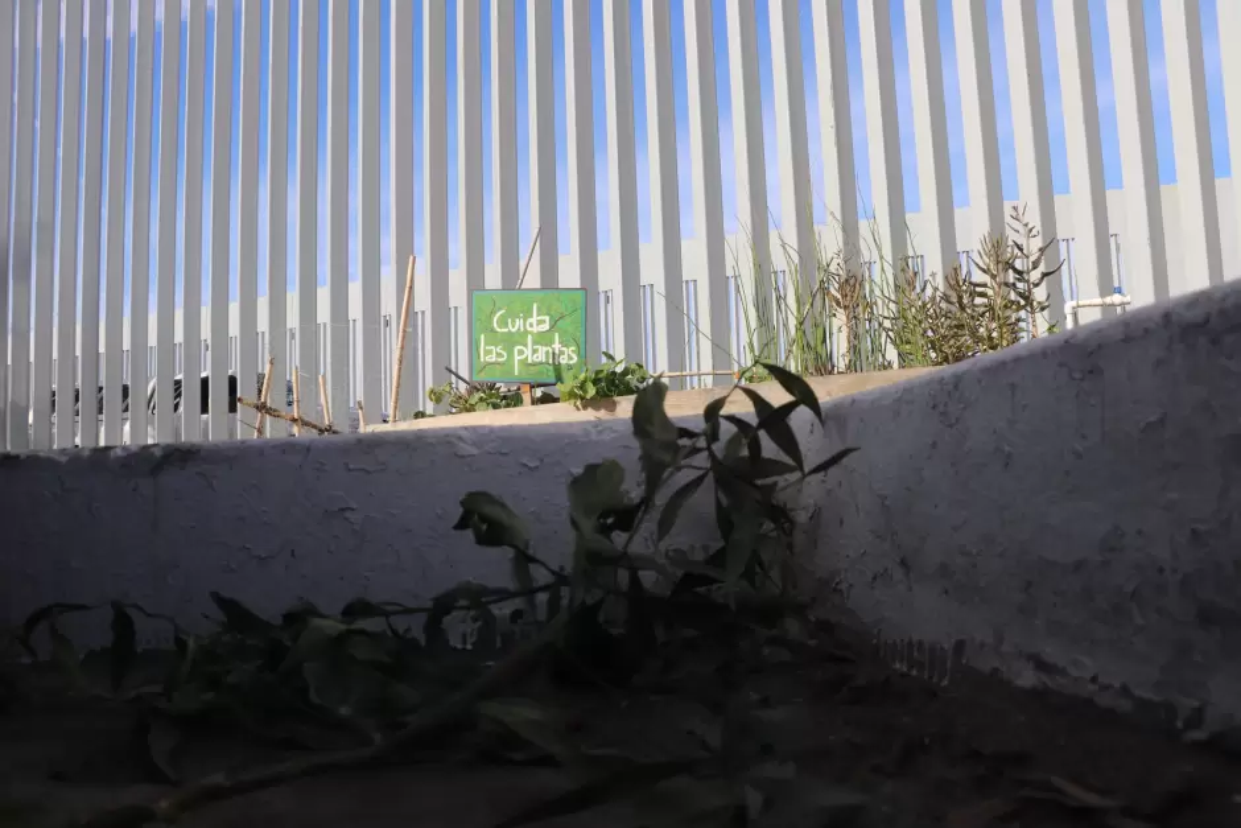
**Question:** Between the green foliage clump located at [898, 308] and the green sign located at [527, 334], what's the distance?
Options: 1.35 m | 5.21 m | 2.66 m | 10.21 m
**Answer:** 1.35 m

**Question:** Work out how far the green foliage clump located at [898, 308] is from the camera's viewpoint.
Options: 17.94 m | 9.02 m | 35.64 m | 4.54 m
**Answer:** 4.54 m

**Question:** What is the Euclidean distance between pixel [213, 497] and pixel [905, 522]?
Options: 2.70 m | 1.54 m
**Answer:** 1.54 m

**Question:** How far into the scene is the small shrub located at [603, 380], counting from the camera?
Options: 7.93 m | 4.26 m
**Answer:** 4.26 m

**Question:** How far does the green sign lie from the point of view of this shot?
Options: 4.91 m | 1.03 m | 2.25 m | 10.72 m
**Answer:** 4.91 m

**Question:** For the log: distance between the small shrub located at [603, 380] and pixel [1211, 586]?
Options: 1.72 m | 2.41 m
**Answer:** 2.41 m

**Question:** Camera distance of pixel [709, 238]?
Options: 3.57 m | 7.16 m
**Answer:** 7.16 m

